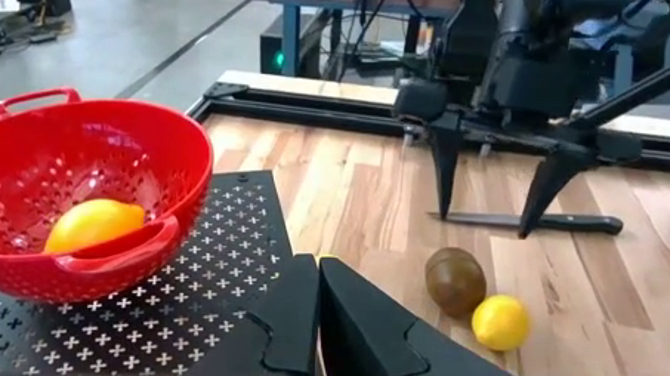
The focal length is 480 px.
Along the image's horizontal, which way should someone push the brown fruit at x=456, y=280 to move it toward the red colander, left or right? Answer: left
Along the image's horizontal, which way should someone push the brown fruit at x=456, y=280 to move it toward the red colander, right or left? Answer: left
